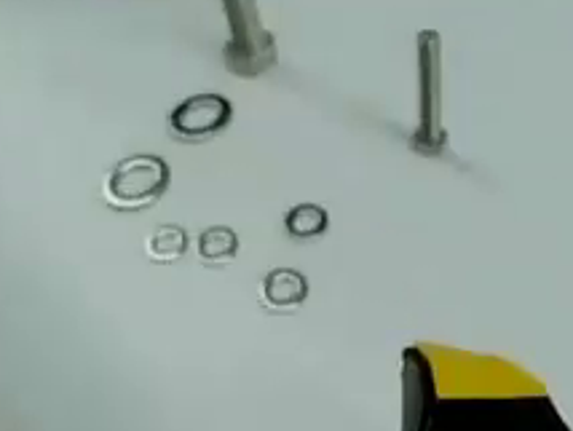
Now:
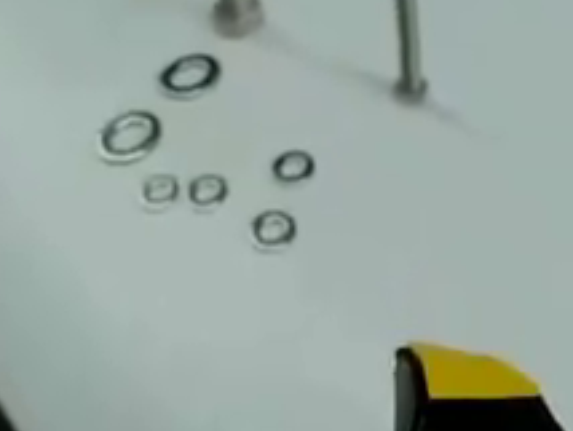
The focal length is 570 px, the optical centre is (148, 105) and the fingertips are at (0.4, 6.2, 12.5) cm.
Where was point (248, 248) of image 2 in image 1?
[259, 306]
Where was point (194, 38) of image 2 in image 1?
[205, 76]
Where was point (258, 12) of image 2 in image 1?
[271, 50]
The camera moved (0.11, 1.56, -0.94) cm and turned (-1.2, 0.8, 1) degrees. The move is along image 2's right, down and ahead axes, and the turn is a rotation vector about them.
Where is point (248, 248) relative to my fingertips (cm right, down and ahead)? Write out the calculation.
Match in image 1: (259, 306)
Lens distortion: too large to triangulate
Estimated depth ~ 22.3 cm
Right of the camera ~ 4.1 cm
Down from the camera ~ 5.8 cm
Offset = (right, down, depth) - fingertips = (4.1, 5.8, 22.3) - (0.4, 6.2, 12.5) = (3.7, -0.4, 9.8) cm
Would the fingertips close on that exact spot? no
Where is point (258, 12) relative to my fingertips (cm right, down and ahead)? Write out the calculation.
Match in image 1: (271, 50)
Lens distortion: small
Without the rotation = (271, 50) rotated by (1.2, -0.8, -1) degrees = (262, 36)
Disparity in y = 36 - 12 = 24 px
Pixels from centre = 36 - 105 = -69 px
Depth = (focal length * move down - pixels from centre * move ahead) / disparity = (570 * 1.56 - (-69) * (-0.94)) / 24 = (889.2 - 64.86) / 24 = 824.34 / 24 = 34.3 cm
Right of the camera = (x - centre x) * depth / focal length = (258 - 148) * 34.3 / 570 = 6.6 cm
Down from the camera = (y - centre y) * depth / focal length = (12 - 105) * 34.3 / 570 = -5.6 cm
Offset = (right, down, depth) - fingertips = (6.6, -5.6, 34.3) - (0.4, 6.2, 12.5) = (6.2, -11.8, 21.8) cm
Would the fingertips close on that exact spot? no
